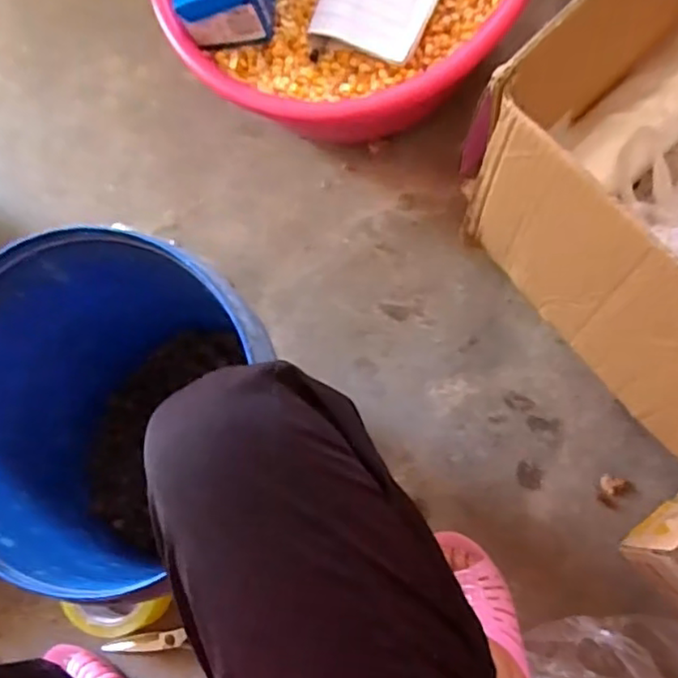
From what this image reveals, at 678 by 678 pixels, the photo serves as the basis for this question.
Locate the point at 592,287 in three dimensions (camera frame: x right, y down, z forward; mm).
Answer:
(203, -33, 524)

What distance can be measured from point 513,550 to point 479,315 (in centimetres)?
24.5

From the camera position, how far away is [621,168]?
23.80 inches

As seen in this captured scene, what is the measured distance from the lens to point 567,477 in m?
0.608

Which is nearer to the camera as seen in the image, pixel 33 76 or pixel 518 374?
pixel 518 374

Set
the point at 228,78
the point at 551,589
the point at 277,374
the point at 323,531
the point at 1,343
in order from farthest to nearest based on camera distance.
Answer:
1. the point at 228,78
2. the point at 551,589
3. the point at 1,343
4. the point at 277,374
5. the point at 323,531

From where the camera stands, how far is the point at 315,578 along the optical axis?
271 millimetres

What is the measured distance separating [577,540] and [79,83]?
77.3 cm

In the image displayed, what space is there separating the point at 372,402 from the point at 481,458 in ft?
0.419

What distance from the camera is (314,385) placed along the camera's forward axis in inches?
12.48

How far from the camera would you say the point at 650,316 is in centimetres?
48.0

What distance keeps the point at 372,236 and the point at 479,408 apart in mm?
217

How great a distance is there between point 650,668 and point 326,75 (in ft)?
2.020

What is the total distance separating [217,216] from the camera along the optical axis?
2.450ft

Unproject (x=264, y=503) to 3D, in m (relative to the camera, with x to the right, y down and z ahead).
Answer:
(-0.034, 0.076, 0.271)

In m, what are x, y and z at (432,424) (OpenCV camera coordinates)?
(0.098, 0.095, 0.647)

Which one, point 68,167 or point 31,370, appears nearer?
point 31,370

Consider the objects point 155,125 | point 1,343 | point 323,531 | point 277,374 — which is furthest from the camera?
point 155,125

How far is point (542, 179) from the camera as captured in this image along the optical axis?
0.501 meters

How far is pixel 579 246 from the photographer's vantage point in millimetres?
511

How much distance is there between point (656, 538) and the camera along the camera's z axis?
1.629 ft

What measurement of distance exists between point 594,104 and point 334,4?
0.251 metres

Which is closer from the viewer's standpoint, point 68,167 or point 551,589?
point 551,589
